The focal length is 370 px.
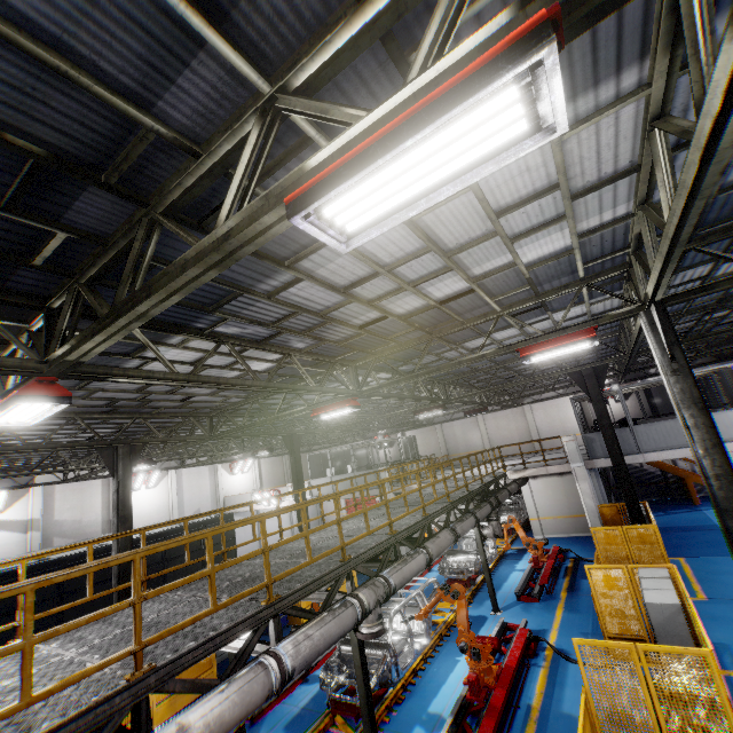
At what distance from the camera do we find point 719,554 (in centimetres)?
1452

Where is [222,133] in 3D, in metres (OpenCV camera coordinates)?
(-1.30, -2.10, 3.31)

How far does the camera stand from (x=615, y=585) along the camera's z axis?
9.69m

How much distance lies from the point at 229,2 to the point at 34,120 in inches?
74.3

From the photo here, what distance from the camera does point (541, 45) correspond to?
157 cm

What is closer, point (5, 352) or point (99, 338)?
point (99, 338)

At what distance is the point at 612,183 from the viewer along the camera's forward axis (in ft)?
16.5

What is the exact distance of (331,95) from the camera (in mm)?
3199

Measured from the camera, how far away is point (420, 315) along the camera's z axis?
29.1 ft

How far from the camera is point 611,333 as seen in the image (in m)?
14.4

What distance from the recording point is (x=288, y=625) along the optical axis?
15.2m

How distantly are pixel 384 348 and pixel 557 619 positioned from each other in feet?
34.6

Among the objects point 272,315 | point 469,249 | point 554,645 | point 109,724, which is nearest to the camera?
point 109,724

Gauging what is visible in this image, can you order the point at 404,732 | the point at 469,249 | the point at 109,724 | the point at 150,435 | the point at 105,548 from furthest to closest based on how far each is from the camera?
the point at 150,435 → the point at 105,548 → the point at 404,732 → the point at 469,249 → the point at 109,724

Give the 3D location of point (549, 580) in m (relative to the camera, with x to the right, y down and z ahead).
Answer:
(6.92, 8.10, 13.89)

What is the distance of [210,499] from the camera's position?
100.0 feet

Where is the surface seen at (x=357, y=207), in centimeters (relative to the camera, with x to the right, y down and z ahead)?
(-6, -104, 240)

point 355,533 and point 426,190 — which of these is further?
point 355,533

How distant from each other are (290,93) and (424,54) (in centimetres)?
131

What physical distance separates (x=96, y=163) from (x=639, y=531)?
1690 cm

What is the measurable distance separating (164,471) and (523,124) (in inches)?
1267

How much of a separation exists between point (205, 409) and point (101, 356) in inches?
291

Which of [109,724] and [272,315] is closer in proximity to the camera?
[109,724]
